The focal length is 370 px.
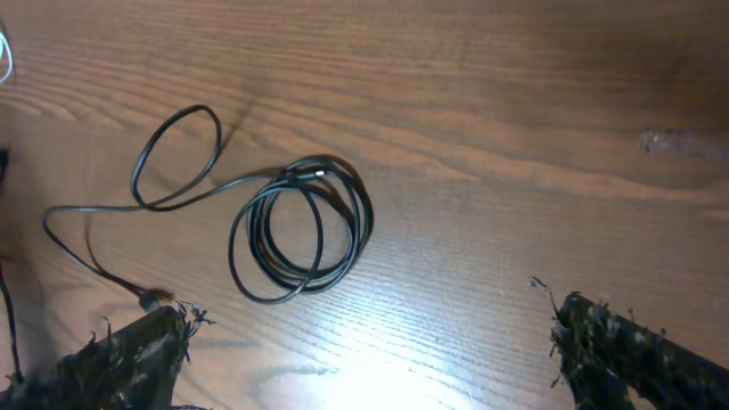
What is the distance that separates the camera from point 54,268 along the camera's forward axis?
0.43 metres

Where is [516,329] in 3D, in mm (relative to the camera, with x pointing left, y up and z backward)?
(-115, -94, -272)

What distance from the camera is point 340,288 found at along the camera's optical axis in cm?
31.7

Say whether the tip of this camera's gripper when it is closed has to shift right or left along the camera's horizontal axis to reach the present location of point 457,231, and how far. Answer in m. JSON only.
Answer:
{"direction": "right", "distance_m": 0.074}

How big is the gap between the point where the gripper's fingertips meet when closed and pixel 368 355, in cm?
23.3

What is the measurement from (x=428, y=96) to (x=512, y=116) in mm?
65

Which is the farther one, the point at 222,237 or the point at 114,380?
the point at 222,237

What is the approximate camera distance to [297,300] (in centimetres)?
32.9

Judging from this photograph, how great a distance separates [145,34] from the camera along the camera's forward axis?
0.39 meters

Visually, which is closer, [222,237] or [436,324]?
[436,324]

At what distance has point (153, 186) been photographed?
0.38m

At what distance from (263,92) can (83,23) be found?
262 millimetres

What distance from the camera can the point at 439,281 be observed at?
11.44 inches

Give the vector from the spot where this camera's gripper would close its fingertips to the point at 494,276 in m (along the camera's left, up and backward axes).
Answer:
(-0.100, -0.020, -0.183)

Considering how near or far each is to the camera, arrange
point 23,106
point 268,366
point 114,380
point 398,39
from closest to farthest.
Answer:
point 114,380 < point 398,39 < point 268,366 < point 23,106

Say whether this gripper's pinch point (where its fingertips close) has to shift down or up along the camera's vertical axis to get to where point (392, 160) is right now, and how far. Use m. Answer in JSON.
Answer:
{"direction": "up", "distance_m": 0.070}

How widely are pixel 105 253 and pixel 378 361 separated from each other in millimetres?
322

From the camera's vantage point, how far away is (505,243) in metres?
0.28

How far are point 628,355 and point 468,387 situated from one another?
24.4 cm

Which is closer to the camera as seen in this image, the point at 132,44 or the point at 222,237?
the point at 222,237

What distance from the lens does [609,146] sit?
255 mm

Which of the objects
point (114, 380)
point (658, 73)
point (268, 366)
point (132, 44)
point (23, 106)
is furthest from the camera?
point (23, 106)

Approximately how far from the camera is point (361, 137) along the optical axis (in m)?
0.31

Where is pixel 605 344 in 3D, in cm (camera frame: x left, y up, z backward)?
(-5.0, -2.9, -7.5)

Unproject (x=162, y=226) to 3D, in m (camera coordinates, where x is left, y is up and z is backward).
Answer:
(0.205, -0.023, -0.379)

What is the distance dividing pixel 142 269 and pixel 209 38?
0.811 feet

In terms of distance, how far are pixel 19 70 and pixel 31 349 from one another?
1.119 ft
